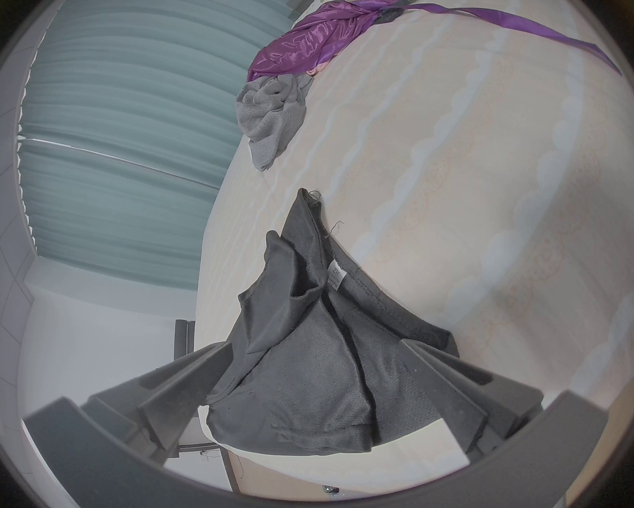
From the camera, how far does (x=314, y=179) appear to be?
20.9 centimetres

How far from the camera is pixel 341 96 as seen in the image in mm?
203

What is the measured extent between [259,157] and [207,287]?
56.4 cm

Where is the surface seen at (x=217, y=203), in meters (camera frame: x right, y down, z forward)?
(-0.640, -0.324, 1.059)

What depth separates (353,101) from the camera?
18.1cm

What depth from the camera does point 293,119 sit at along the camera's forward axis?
0.269 m

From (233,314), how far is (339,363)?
0.297 meters

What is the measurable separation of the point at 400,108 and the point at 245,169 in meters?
0.584

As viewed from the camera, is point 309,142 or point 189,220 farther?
point 189,220

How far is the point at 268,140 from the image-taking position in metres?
0.301

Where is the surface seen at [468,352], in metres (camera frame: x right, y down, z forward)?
(0.078, 0.050, 0.070)

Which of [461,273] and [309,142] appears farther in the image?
[309,142]

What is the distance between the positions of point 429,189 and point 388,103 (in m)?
0.109

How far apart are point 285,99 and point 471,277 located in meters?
0.401

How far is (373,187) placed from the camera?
141 mm

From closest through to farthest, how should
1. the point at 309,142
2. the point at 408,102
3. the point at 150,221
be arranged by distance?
the point at 408,102 < the point at 309,142 < the point at 150,221

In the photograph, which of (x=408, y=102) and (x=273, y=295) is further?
(x=273, y=295)

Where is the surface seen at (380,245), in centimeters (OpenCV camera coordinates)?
(4.6, -0.6, 12.7)

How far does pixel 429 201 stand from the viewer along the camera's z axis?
0.103 m

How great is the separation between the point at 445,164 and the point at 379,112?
0.320 feet

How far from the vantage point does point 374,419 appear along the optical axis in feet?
0.291

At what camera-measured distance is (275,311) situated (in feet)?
0.622

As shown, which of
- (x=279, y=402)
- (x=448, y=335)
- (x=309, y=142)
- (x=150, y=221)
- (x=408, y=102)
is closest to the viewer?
(x=448, y=335)
